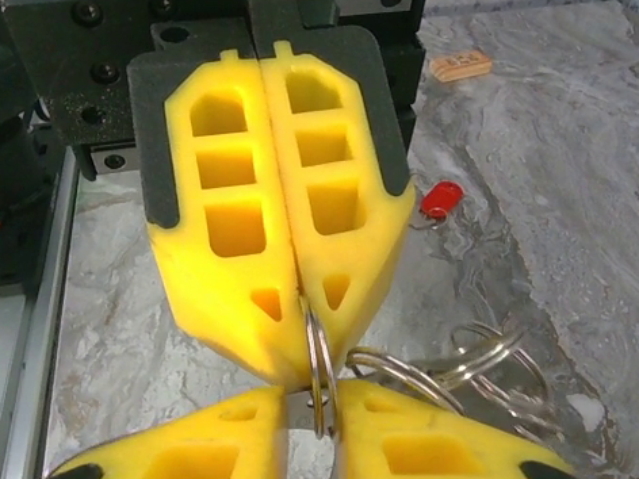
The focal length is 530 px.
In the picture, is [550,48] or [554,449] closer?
[554,449]

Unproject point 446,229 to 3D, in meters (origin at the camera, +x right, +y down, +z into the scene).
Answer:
(0.095, -0.008, 0.402)

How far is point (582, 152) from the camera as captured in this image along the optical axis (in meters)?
0.474

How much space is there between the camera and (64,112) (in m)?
0.127

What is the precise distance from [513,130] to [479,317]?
22.9 centimetres

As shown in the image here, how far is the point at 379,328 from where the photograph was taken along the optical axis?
0.338 m

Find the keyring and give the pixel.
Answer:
[313, 356]

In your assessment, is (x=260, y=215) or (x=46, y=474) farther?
(x=46, y=474)

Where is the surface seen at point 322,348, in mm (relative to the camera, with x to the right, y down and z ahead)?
(0, 18, 89)

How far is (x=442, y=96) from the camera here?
53.6 centimetres

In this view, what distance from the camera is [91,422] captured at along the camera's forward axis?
290 millimetres

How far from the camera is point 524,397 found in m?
0.307

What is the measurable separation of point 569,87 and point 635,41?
17.1cm

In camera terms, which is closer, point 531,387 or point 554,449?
point 554,449

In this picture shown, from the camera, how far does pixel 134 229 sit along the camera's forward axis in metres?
0.395

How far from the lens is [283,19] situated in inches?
4.29

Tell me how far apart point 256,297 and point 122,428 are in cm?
23.7

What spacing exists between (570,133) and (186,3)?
1.534ft
